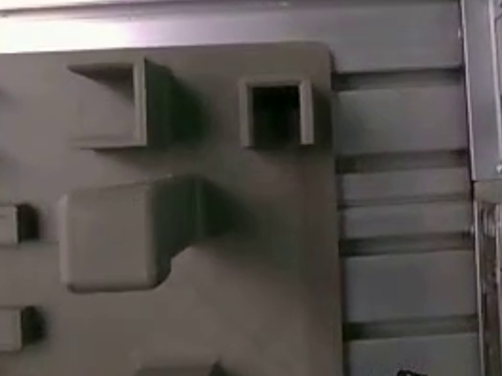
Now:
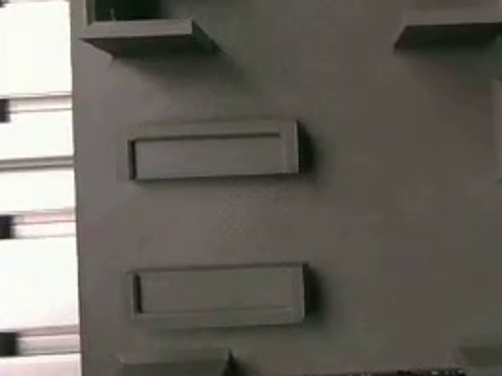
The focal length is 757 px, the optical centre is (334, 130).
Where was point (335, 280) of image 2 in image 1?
[51, 318]
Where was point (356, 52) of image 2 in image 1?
[69, 154]
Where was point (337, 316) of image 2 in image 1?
[49, 345]
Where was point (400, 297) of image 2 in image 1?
[100, 331]
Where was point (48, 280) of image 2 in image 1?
out of view
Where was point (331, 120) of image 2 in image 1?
[51, 204]
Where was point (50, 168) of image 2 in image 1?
out of view
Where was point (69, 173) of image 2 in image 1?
out of view
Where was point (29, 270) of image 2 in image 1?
out of view
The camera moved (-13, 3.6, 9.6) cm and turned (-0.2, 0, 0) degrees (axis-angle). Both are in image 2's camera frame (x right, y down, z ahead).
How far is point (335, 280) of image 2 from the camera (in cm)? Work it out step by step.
Same point in image 1: (51, 318)
Lens distortion: small
Without the rotation = (51, 318) rotated by (0.2, 0, 0) degrees = (51, 315)
Parallax in x = 51 - 335 = -284 px
Pixels from centre = 51 - 334 = -283 px
Depth = (focal length * move right - pixels from centre * move ahead) / parallax = (757 * (-13) - (-283) * 9.6) / (-284) = (-9841 - (-2716.8)) / (-284) = -7124.2 / (-284) = 25.1 cm
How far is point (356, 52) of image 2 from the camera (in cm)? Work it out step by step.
Same point in image 1: (69, 154)
Lens distortion: small
Without the rotation = (69, 154) rotated by (0.2, 0, 0) degrees = (69, 151)
Parallax in x = 69 - 356 = -287 px
Pixels from centre = 69 - 334 = -265 px
Depth = (focal length * move right - pixels from centre * move ahead) / parallax = (757 * (-13) - (-265) * 9.6) / (-287) = (-9841 - (-2544)) / (-287) = -7297 / (-287) = 25.4 cm
